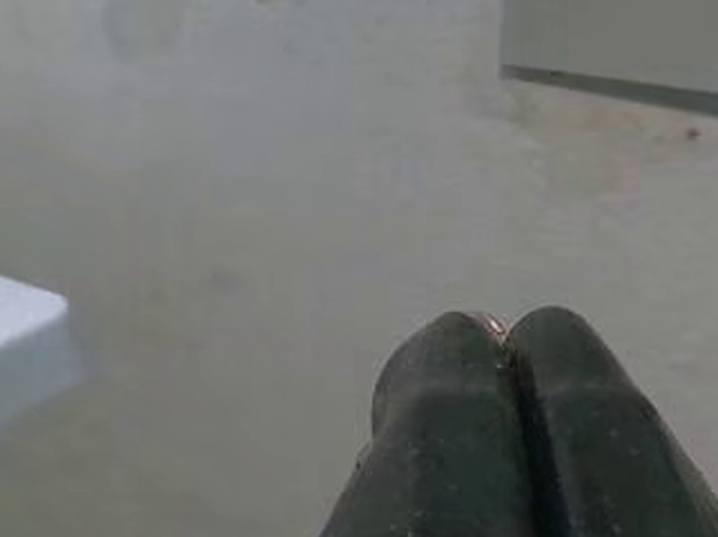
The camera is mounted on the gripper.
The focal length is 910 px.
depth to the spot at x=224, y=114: 539 mm
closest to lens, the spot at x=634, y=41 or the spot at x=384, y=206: the spot at x=634, y=41
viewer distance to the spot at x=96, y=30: 580 mm
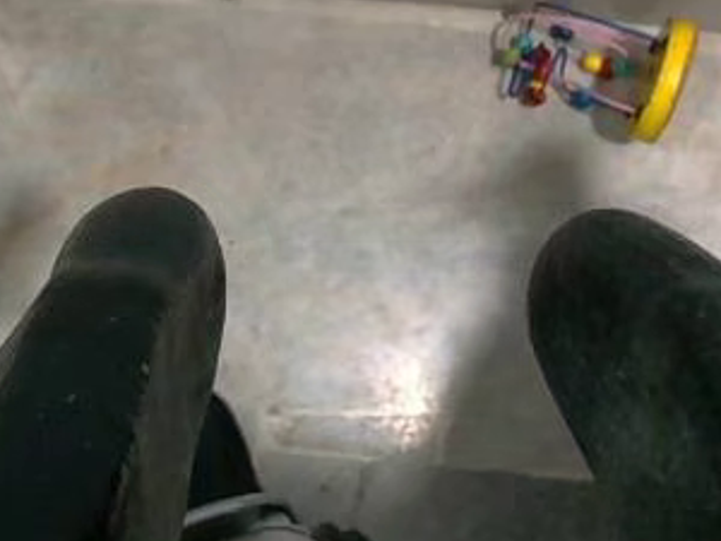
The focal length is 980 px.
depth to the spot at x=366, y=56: 672 mm
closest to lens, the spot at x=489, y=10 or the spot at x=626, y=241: the spot at x=626, y=241
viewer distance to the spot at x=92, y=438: 61 mm
